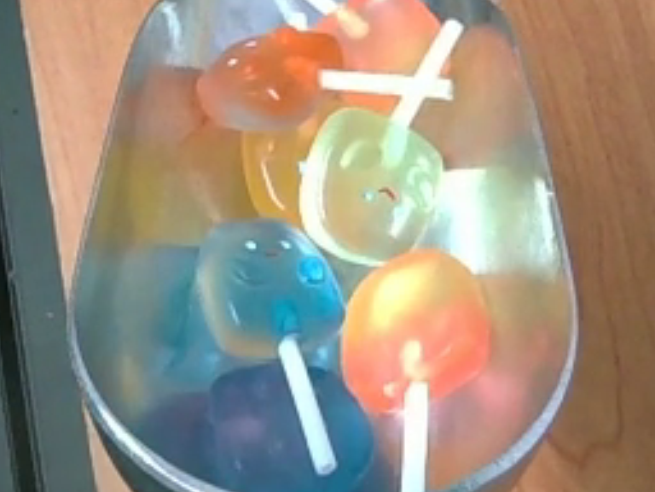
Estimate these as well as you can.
point [303, 67] distance from viewpoint: 15.1 cm
point [443, 316] camera distance: 12.8 cm
point [239, 447] camera distance: 11.5 cm
point [154, 62] observed depth: 14.5 cm
point [228, 388] depth (from camera): 12.0 cm
measured distance point [228, 388] to point [443, 316]: 2.9 cm
camera-to-point [346, 426] distance: 12.1 cm
distance point [303, 67] to point [446, 295]: 4.4 cm
